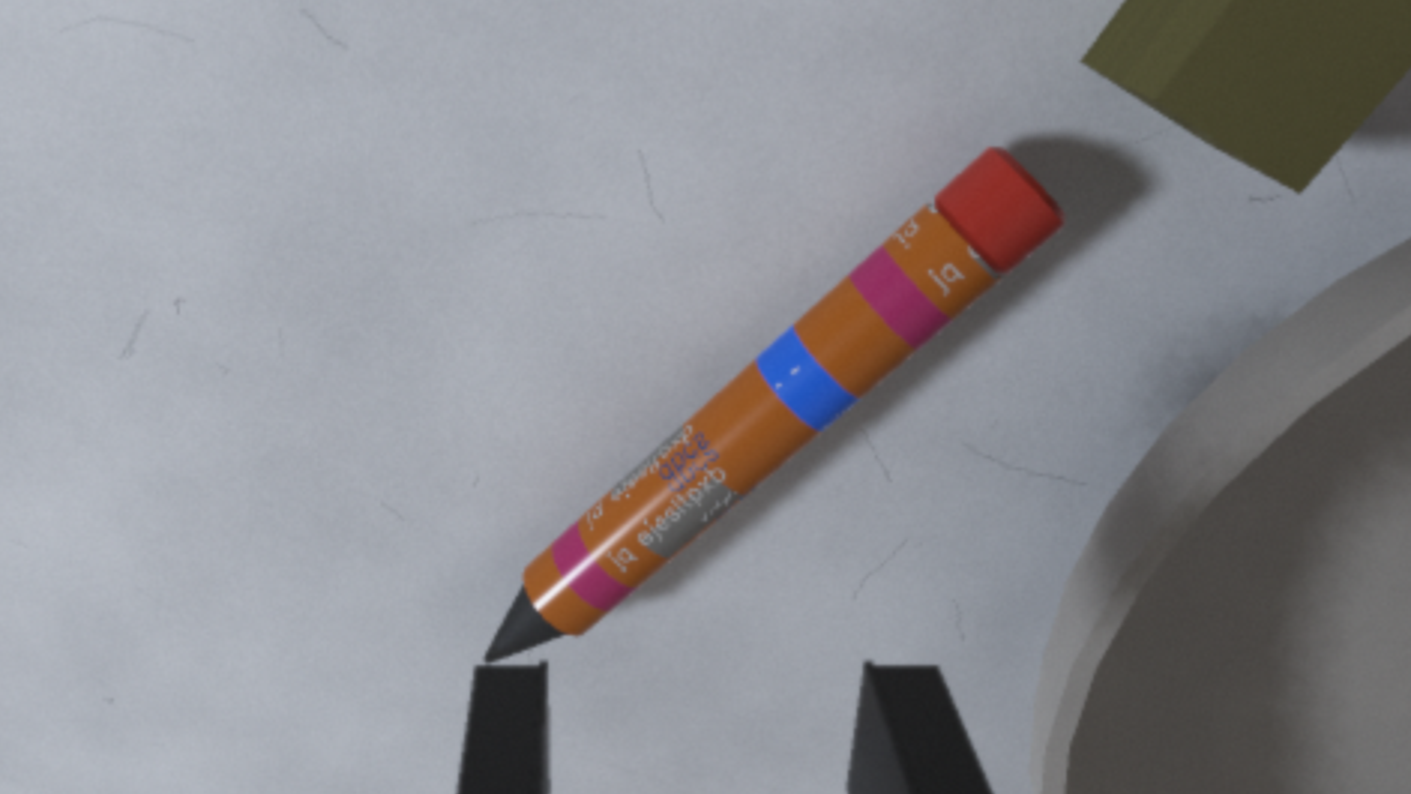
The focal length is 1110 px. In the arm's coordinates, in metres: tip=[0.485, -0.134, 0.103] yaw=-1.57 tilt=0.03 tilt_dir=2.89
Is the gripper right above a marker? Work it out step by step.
Marker: pixel (786, 397)
Going straight down, the gripper lands at: (663, 371)
Gap right in the image ≈ 0.016 m
Gap up in the image ≈ 0.002 m
Image right, in the arm's axes = (cos(yaw), sin(yaw)) = (cos(-1.57), sin(-1.57)) = (0.001, -1.000)
Image up, in the arm's axes = (-sin(yaw), cos(yaw)) = (1.000, 0.001)
Move = gap right × image right + gap up × image up = 0.016 × (0.001, -1.000) + 0.002 × (1.000, 0.001) = (0.002, -0.016) m
Goal = tip + move = (0.485, -0.134) + (0.002, -0.016) = (0.487, -0.150) m
Distance to move = √(0.002² + (-0.016)²) = 0.016 m
Lined up (within 0.02 m)? 0.016 < 0.02, so yes
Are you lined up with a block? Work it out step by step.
Block: pixel (1265, 34)
Going straight down, the gripper lands at: (663, 371)
Gap right in the image ≈ 0.062 m
Gap up in the image ≈ 0.051 m
Image right, in the arm's axes = (cos(yaw), sin(yaw)) = (cos(-1.57), sin(-1.57)) = (0.001, -1.000)
Image up, in the arm's axes = (-sin(yaw), cos(yaw)) = (1.000, 0.001)
Move = gap right × image right + gap up × image up = 0.062 × (0.001, -1.000) + 0.051 × (1.000, 0.001) = (0.051, -0.062) m
Goal = tip + move = (0.485, -0.134) + (0.051, -0.062) = (0.536, -0.196) m
Distance to move = √(0.051² + (-0.062)²) = 0.080 m
Lined up (within 0.02 m)? 0.080 ≥ 0.02, so no
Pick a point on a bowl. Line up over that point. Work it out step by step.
Bowl: pixel (1337, 675)
Going straight down, the gripper lands at: (663, 371)
Gap right in the image ≈ 0.114 m
Gap up in the image ≈ -0.054 m
Image right, in the arm's axes = (cos(yaw), sin(yaw)) = (cos(-1.57), sin(-1.57)) = (0.001, -1.000)
Image up, in the arm's axes = (-sin(yaw), cos(yaw)) = (1.000, 0.001)
Move = gap right × image right + gap up × image up = 0.114 × (0.001, -1.000) + (-0.054) × (1.000, 0.001) = (-0.054, -0.114) m
Goal = tip + move = (0.485, -0.134) + (-0.054, -0.114) = (0.431, -0.248) m
Distance to move = √((-0.054)² + (-0.114)²) = 0.126 m
Lined up to begin with (within 0.02 m)? 0.126 ≥ 0.02, so no
